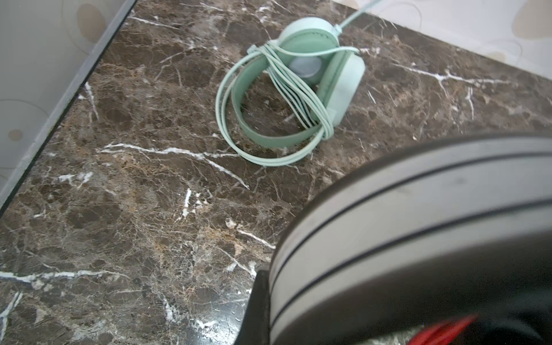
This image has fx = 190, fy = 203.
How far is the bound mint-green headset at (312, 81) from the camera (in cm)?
26.7
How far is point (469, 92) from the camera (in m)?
0.390
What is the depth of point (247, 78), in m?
0.306
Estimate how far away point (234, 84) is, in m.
0.292
